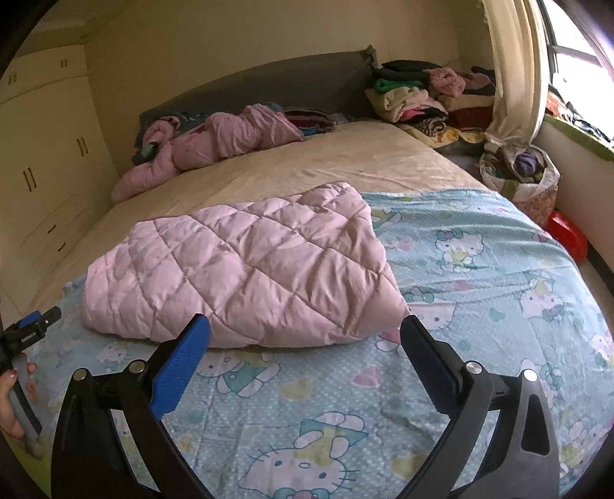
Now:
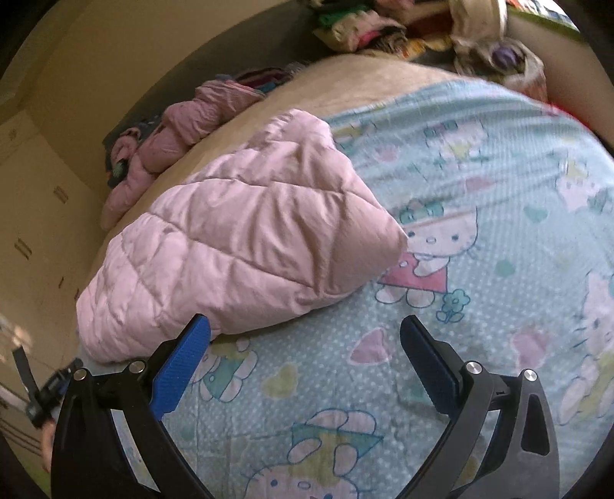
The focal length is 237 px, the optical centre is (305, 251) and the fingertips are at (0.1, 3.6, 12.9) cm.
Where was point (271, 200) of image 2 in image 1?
[330, 263]
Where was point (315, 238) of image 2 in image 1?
[355, 298]
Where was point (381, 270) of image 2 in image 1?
[386, 329]
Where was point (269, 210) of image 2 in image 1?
[327, 269]
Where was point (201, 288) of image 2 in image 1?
[262, 308]
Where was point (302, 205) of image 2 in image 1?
[351, 274]
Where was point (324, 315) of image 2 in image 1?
[337, 349]
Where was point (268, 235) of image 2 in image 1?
[323, 287]
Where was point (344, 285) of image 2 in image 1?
[363, 333]
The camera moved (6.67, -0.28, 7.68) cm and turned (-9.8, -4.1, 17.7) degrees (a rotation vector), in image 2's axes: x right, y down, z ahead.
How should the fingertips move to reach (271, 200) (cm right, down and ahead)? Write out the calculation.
Match in image 1: (330, 263)
Lens distortion: small
Corrected for the turn = (330, 263) rotated by (9.8, 4.1, -17.7) degrees = (344, 212)
Disparity in x = 344 - 271 = 73 px
Pixels from centre = 344 - 305 = 39 px
Depth = (focal length * move right - pixels from centre * move ahead) / disparity = (237 * 6.67 - 39 * 7.68) / 73 = (1580.79 - 299.52) / 73 = 1281.27 / 73 = 17.6 cm
Right of the camera = (x - centre x) * depth / focal length = (271 - 305) * 17.6 / 237 = -2.5 cm
Down from the camera = (y - centre y) * depth / focal length = (200 - 251) * 17.6 / 237 = -3.8 cm
Offset = (right, down, depth) - fingertips = (-2.5, -3.8, 17.6) - (0.1, 3.6, 12.9) = (-2.6, -7.4, 4.7) cm
Is that point where the fingertips would close? no
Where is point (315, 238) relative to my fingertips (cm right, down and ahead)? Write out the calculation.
Match in image 1: (355, 298)
Lens distortion: small
Corrected for the turn = (355, 298) rotated by (9.8, 4.1, -17.7) degrees = (378, 238)
Disparity in x = 378 - 315 = 63 px
Pixels from centre = 378 - 305 = 73 px
Depth = (focal length * move right - pixels from centre * move ahead) / disparity = (237 * 6.67 - 73 * 7.68) / 63 = (1580.79 - 560.64) / 63 = 1020.15 / 63 = 16.2 cm
Right of the camera = (x - centre x) * depth / focal length = (315 - 305) * 16.2 / 237 = 0.7 cm
Down from the camera = (y - centre y) * depth / focal length = (238 - 251) * 16.2 / 237 = -0.9 cm
Offset = (right, down, depth) - fingertips = (0.7, -0.9, 16.2) - (0.1, 3.6, 12.9) = (0.6, -4.5, 3.3) cm
Is that point where the fingertips would close? no
